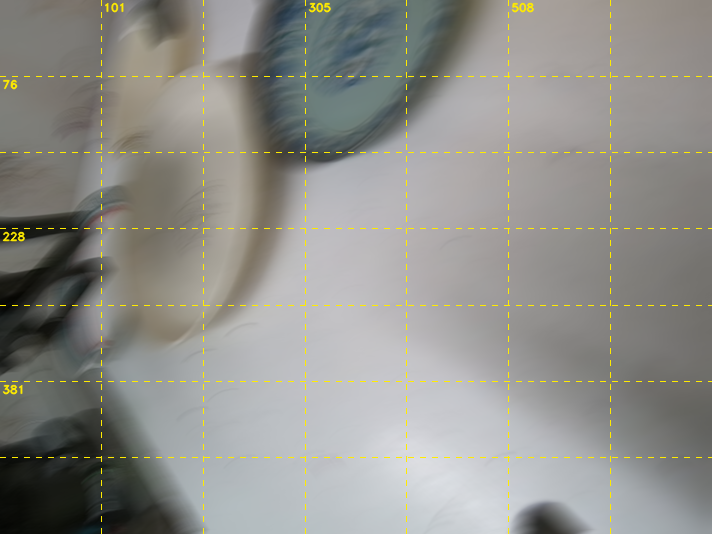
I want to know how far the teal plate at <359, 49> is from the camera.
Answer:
About 22.7 cm
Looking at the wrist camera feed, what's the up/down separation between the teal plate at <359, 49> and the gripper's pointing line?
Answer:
10.3 cm up
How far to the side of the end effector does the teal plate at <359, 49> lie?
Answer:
1.1 cm right
